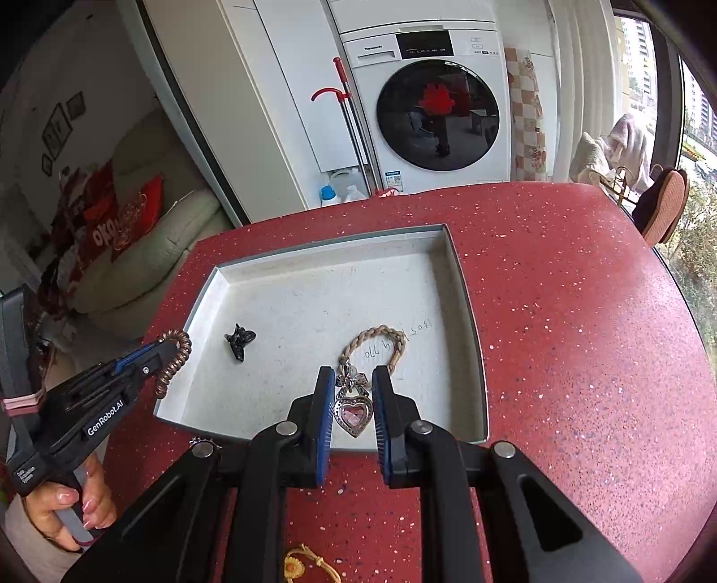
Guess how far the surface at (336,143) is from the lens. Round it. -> 104cm
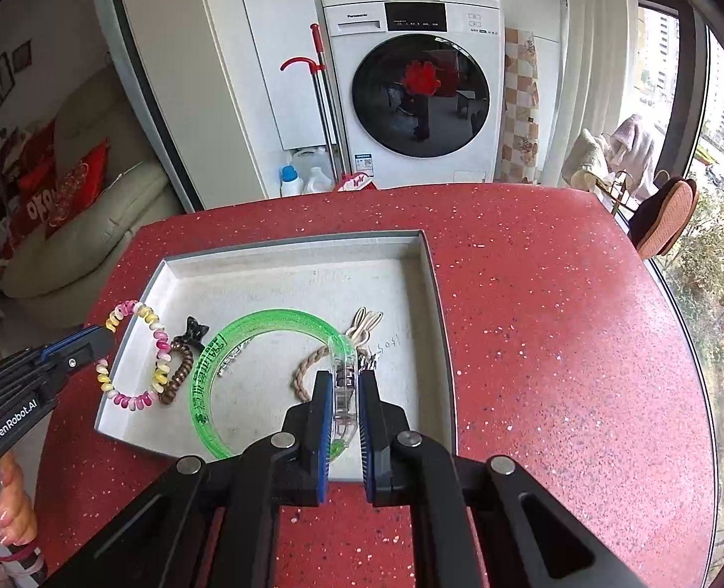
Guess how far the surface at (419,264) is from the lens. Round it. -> 29cm
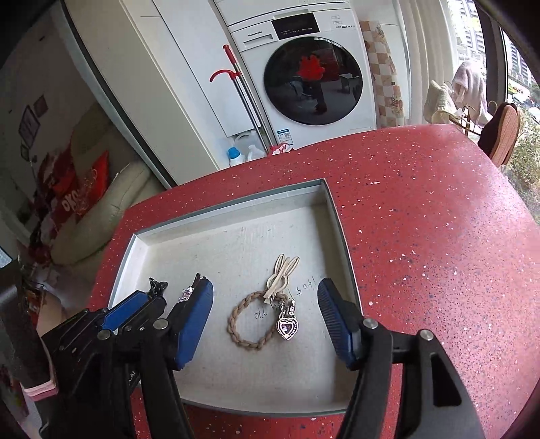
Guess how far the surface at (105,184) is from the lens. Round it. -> 99cm
